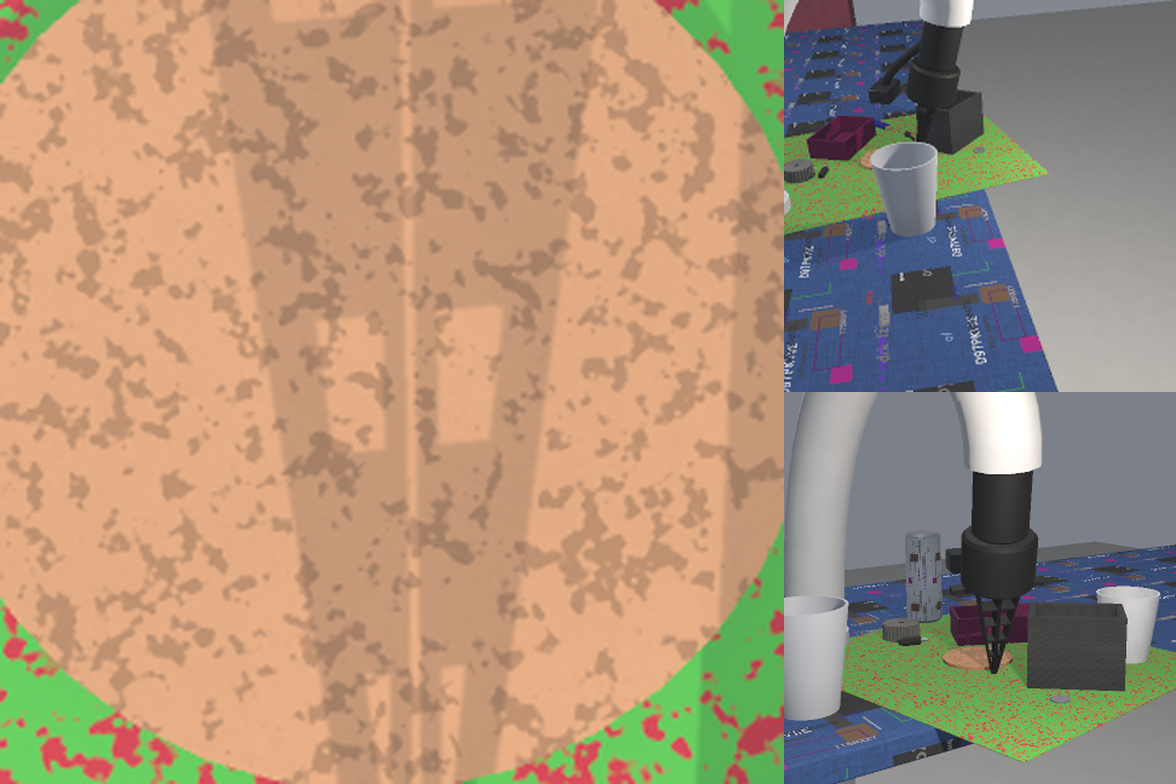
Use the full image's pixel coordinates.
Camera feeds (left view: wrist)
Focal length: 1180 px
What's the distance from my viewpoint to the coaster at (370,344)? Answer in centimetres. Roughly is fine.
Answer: 11 centimetres
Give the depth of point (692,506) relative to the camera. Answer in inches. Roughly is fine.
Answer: 5 inches
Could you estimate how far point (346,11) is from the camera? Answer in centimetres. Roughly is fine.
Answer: 12 centimetres
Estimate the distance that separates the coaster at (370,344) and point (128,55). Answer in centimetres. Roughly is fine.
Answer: 4 centimetres
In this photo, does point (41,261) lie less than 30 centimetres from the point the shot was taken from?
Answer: yes
